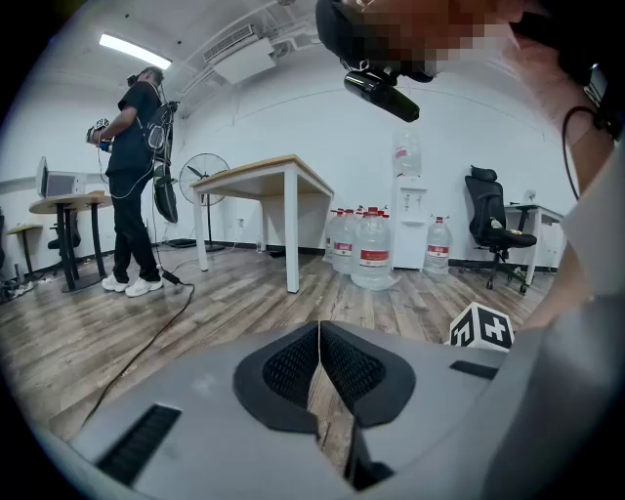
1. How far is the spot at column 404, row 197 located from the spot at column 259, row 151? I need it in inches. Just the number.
72.7
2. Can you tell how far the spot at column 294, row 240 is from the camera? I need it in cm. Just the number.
75.8
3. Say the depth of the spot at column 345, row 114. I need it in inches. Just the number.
51.5
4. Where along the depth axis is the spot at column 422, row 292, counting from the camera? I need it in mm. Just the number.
792
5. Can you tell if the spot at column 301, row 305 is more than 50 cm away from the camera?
yes
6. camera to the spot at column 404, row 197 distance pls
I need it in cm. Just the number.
111.4
